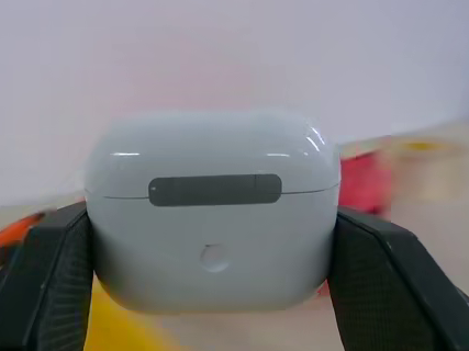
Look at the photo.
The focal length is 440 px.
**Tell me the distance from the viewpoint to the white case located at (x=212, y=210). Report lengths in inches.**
Approximately 3.3 in

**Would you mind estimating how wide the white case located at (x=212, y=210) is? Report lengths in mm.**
Approximately 50 mm

